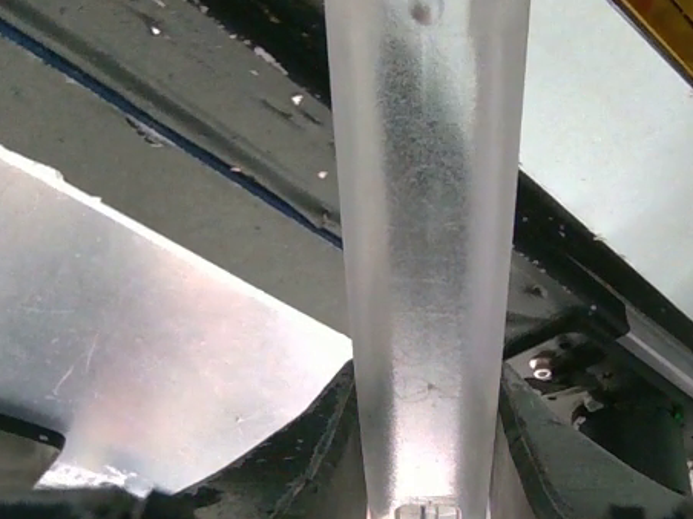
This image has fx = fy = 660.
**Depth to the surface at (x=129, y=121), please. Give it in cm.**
Approximately 28.2cm

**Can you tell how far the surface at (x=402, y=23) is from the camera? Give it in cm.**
Approximately 7.4cm

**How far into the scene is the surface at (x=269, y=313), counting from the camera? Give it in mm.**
Approximately 373mm

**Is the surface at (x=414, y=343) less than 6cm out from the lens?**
No

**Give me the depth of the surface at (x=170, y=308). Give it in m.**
Approximately 0.385m

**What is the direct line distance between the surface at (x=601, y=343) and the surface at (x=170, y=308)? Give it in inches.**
Approximately 9.5in

